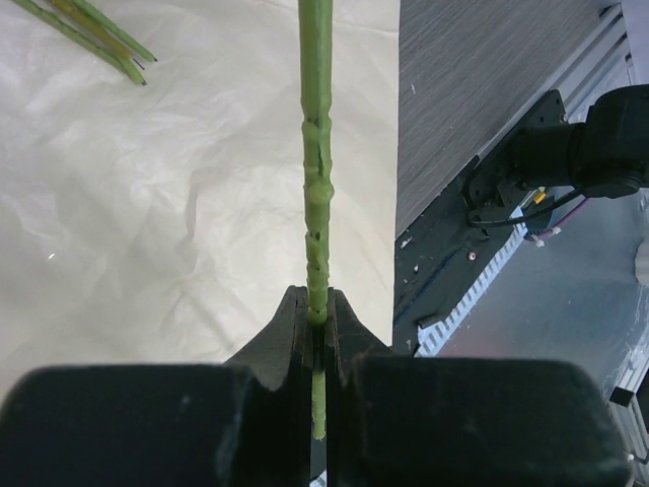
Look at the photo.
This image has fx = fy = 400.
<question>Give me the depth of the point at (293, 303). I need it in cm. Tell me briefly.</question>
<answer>It's roughly 12.1 cm from the lens.</answer>
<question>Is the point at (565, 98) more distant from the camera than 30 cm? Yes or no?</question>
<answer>yes</answer>
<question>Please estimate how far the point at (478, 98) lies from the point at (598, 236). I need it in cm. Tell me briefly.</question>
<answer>About 32.2 cm, straight-line.</answer>
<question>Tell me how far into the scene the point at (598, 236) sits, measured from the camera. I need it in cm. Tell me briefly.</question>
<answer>About 56.8 cm.</answer>
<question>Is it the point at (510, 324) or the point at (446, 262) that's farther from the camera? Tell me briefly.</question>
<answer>My answer is the point at (510, 324).</answer>
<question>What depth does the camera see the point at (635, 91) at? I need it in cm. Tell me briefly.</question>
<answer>32.6 cm from the camera.</answer>
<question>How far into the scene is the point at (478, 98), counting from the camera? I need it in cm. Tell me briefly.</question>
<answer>40.1 cm.</answer>
